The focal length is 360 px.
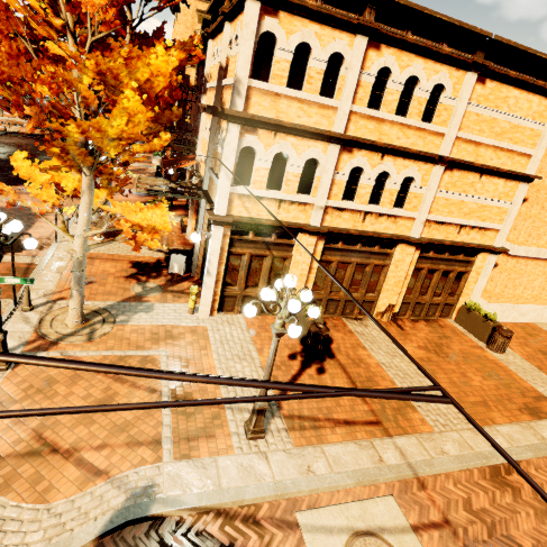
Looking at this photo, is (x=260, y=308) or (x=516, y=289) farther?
(x=516, y=289)

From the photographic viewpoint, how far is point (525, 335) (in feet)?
50.3

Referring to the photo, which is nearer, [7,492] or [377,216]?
[7,492]

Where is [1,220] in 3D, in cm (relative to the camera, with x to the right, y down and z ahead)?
(-538, -107, 703)

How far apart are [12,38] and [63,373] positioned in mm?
6908

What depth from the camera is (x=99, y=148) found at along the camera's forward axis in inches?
302

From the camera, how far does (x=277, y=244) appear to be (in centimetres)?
1148

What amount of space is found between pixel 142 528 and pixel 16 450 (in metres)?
2.72

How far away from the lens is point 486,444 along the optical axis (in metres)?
9.01

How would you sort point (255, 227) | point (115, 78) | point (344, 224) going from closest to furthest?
point (115, 78)
point (255, 227)
point (344, 224)

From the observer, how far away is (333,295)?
1300 cm

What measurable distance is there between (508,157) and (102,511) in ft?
48.7

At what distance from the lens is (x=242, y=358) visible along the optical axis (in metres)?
10.0

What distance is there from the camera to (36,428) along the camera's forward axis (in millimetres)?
7004

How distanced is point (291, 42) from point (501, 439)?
1128 cm

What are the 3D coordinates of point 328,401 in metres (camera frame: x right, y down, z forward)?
(1.37, 3.16, 9.23)

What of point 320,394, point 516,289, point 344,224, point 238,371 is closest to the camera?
point 320,394

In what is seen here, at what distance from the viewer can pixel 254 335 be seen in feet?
36.7

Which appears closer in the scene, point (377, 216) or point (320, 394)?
point (320, 394)

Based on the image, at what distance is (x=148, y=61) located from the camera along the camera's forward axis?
6738 millimetres

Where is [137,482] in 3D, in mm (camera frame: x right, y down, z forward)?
(-2331, 3548, 6411)

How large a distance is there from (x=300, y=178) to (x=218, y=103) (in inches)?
153

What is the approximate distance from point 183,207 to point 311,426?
1735 centimetres
